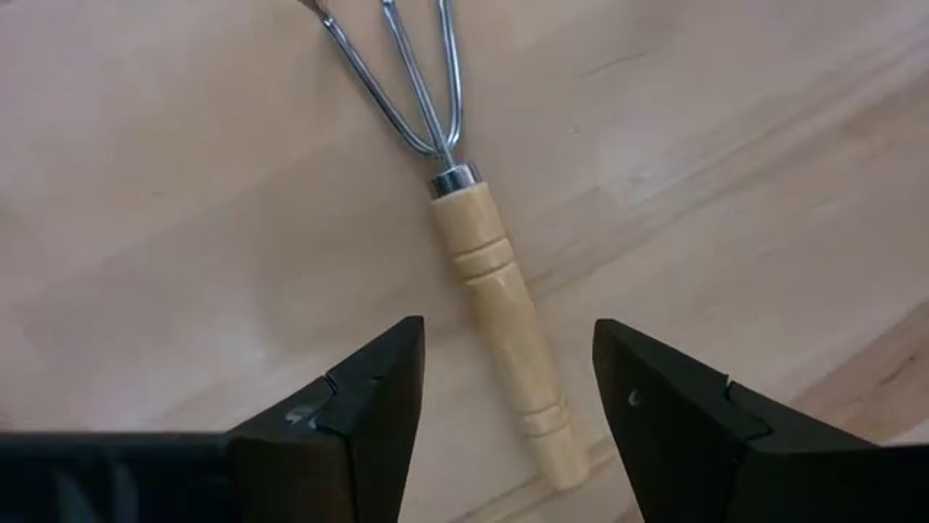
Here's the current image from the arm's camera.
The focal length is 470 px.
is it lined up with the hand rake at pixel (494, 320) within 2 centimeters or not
yes
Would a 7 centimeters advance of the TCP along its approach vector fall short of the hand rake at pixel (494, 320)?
no
